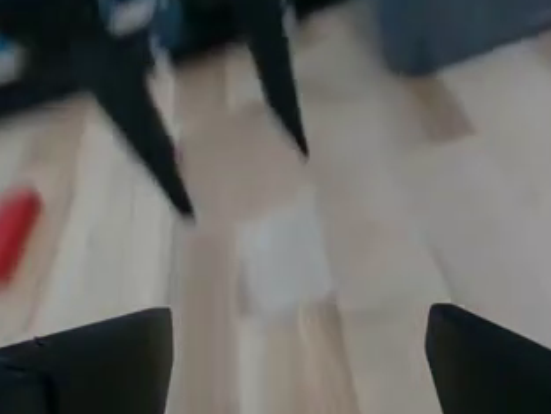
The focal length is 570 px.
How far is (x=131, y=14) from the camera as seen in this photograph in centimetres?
59.7

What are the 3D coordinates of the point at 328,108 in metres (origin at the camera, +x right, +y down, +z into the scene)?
(0.032, -0.060, 0.354)

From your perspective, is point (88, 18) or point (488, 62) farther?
point (488, 62)

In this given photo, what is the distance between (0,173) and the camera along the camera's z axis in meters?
0.430

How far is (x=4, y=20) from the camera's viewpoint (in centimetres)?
14.6

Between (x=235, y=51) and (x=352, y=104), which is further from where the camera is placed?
(x=235, y=51)

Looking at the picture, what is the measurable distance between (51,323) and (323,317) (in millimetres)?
143

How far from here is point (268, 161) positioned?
1.092ft

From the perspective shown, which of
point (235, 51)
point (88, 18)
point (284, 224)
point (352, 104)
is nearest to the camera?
point (88, 18)

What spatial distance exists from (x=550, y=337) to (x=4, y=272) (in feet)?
0.928

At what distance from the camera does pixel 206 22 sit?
45.7 centimetres

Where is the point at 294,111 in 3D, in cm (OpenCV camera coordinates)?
(0.5, -2.6, 16.2)

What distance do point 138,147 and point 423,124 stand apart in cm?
19.6

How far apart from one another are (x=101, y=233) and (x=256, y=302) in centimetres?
12.3

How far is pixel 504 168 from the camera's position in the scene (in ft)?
0.886

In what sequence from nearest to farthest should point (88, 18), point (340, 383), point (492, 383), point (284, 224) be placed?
point (492, 383), point (88, 18), point (340, 383), point (284, 224)

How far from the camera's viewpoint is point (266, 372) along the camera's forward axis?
22.4 cm

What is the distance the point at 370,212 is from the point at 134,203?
0.480 feet

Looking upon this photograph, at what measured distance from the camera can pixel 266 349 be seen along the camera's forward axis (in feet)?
0.762

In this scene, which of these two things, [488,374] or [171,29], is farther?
[171,29]

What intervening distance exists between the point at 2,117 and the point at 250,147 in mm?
282

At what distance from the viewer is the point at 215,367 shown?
233mm

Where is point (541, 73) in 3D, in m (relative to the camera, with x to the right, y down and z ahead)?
(0.142, -0.072, 0.317)
